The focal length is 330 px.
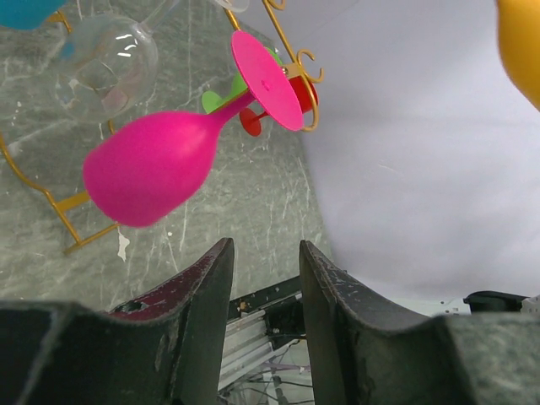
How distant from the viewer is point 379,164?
34.60 inches

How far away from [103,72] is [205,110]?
44.9 centimetres

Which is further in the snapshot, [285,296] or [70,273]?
[285,296]

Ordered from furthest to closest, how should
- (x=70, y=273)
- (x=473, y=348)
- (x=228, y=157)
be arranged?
(x=228, y=157), (x=70, y=273), (x=473, y=348)

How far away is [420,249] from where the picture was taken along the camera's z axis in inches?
32.47

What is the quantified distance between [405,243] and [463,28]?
52.5 cm

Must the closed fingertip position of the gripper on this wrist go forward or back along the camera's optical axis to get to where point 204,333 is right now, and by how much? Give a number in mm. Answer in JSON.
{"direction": "back", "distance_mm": 58}

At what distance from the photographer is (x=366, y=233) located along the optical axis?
90.7 centimetres

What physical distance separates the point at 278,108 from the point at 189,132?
70 millimetres

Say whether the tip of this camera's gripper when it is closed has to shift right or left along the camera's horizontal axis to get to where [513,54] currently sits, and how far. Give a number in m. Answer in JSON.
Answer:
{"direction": "right", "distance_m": 0.208}

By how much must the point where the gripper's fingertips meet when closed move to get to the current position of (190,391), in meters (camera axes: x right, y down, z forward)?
(-0.020, 0.026, -0.071)

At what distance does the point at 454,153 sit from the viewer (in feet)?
2.52

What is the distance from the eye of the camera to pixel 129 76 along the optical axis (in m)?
0.25

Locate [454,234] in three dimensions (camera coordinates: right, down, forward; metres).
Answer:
(0.441, 0.070, 0.777)

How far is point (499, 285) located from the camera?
729 mm

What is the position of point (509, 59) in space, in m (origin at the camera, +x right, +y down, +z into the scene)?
(0.209, -0.127, 0.284)

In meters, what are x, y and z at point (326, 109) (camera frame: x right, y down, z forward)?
(0.170, -0.281, 0.969)

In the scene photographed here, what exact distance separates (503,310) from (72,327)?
671 millimetres

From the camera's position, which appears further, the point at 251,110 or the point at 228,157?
the point at 251,110

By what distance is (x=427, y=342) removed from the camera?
32mm

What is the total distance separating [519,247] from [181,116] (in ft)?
2.54

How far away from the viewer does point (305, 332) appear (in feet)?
2.04

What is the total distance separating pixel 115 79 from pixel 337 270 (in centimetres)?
23.3

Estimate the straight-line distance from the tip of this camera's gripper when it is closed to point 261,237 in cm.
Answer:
55.9

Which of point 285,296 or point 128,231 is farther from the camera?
point 285,296

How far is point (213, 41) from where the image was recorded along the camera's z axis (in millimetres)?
779

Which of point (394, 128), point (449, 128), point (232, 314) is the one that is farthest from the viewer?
point (394, 128)
